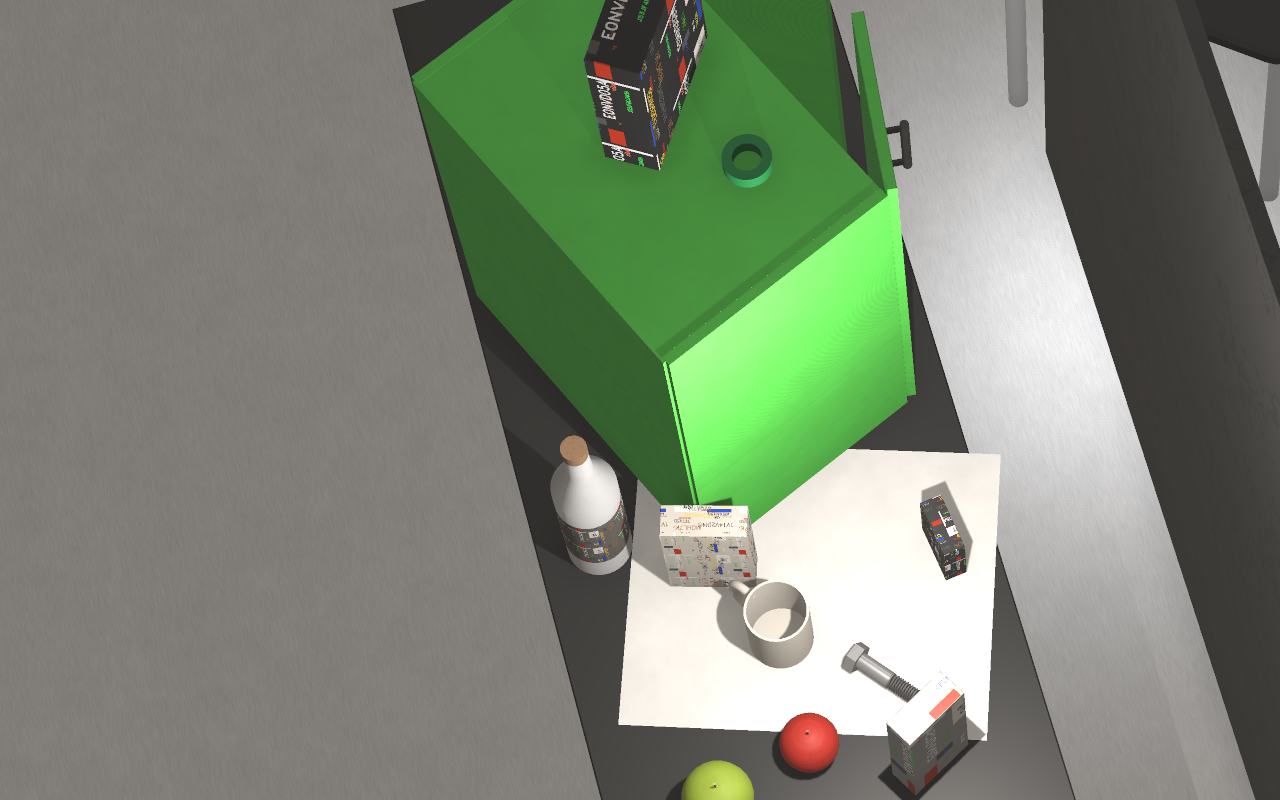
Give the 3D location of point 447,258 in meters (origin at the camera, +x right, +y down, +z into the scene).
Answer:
(-0.272, -0.200, 6.596)

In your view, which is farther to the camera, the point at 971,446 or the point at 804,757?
the point at 971,446

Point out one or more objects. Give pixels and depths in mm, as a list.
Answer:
- box [943,537]: 5285 mm
- bolt [877,671]: 5294 mm

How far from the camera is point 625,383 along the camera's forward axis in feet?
16.781

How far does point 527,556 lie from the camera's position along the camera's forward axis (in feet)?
21.042

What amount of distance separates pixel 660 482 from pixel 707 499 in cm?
10.4

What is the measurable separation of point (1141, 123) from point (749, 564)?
0.731m

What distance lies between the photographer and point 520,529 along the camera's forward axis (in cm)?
643.0

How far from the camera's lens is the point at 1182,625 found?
629.1 centimetres

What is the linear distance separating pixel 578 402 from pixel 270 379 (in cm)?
119.8

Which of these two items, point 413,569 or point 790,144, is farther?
point 413,569

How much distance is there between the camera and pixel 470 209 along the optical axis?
5.216m

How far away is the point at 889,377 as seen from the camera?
17.516 feet

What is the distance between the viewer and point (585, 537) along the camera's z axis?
5.282 meters

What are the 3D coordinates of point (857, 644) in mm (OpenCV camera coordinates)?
(247, 278, 5302)

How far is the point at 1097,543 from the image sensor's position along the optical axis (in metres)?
6.347

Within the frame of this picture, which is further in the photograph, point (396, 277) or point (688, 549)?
point (396, 277)

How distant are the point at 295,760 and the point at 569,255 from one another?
5.240ft
